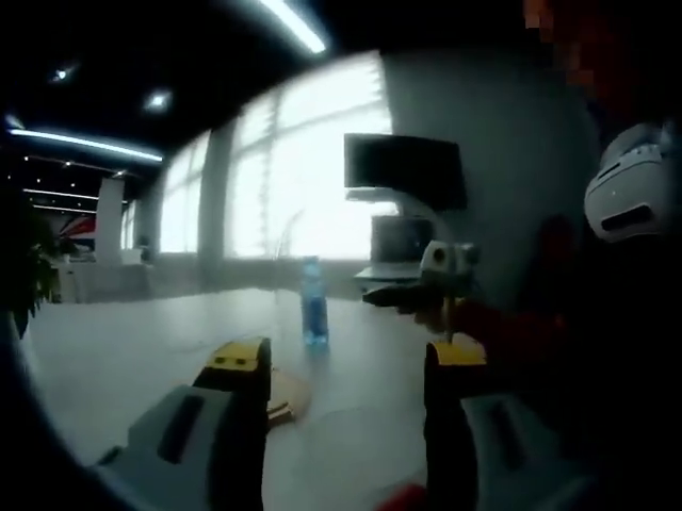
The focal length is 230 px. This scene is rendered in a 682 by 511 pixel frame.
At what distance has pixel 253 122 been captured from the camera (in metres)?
2.204

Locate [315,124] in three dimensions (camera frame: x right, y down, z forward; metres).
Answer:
(-0.269, -1.081, 1.782)

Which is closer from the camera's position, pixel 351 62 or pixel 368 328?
pixel 368 328

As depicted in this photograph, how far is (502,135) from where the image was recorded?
1.018 meters

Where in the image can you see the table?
(117, 361)

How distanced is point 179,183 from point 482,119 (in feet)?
13.592

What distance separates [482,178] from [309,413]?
1357mm

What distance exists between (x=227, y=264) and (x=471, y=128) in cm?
252.8

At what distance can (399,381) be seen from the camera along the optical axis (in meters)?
0.329

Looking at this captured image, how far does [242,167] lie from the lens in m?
2.200

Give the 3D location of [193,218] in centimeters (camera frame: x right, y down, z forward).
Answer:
(-213.5, -37.6, 260.8)

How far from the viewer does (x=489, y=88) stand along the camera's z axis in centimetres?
103.2

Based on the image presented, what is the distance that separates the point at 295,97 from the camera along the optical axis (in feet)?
6.323

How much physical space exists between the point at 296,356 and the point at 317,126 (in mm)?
1867

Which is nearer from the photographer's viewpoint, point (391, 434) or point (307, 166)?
point (391, 434)

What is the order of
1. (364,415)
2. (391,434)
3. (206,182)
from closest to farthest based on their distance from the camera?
(391,434) < (364,415) < (206,182)

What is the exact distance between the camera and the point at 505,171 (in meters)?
1.024

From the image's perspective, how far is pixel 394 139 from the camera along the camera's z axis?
1.040 m
